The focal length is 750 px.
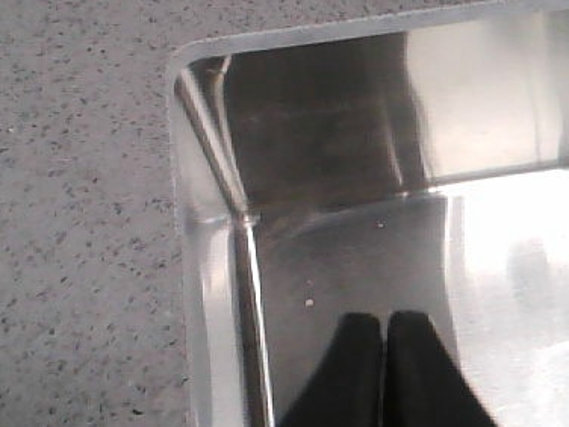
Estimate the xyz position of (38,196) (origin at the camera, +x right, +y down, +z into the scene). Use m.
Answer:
(-0.106, -0.008, 0.336)

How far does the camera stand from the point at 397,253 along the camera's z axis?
0.52 m

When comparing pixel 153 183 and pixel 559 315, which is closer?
pixel 153 183

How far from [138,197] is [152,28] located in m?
0.09

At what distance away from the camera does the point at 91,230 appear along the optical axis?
32.9 centimetres

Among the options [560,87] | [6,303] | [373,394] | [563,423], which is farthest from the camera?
[563,423]

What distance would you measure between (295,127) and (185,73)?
9.0 cm

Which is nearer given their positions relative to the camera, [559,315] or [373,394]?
[373,394]

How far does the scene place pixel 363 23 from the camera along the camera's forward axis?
0.37 meters

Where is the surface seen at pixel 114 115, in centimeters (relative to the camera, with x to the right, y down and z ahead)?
(-7.8, -4.5, 35.0)

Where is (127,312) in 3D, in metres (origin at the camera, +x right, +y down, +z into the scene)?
(-0.063, 0.040, 0.315)

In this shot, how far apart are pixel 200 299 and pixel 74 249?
0.06m

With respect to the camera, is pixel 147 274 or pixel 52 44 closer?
pixel 147 274

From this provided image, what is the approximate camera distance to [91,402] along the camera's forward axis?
0.996ft

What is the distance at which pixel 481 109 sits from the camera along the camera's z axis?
0.45 m

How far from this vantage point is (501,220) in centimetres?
52.2

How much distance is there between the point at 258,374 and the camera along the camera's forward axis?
489 millimetres

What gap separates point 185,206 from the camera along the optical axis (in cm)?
33.7

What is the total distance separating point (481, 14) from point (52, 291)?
24.0 cm

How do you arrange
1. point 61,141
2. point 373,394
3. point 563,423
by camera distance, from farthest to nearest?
point 563,423 > point 61,141 > point 373,394

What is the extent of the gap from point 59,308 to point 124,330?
0.094 ft

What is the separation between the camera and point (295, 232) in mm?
526

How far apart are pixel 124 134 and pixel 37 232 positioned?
56 millimetres
